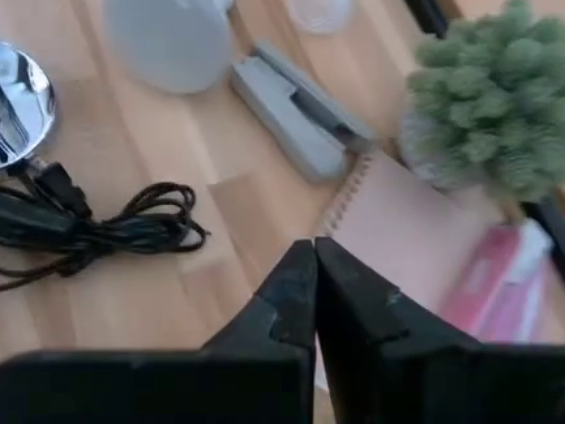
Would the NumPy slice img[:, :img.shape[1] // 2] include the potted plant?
No

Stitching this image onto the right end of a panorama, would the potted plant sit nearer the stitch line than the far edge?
No

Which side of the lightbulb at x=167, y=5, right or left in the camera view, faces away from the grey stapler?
Left

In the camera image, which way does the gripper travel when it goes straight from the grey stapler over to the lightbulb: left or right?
Left

